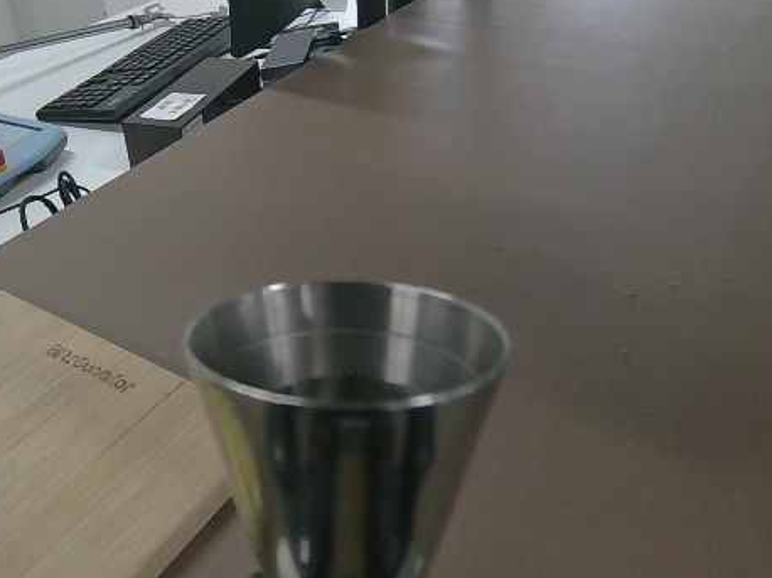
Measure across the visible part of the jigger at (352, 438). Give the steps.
Real span ≈ 3.4 cm
Edge pixels: (218, 438), (474, 438)
Span in the image = 474 − 218 = 256 px
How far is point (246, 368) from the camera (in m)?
0.126
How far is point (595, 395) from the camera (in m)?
0.432
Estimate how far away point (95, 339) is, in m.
0.484
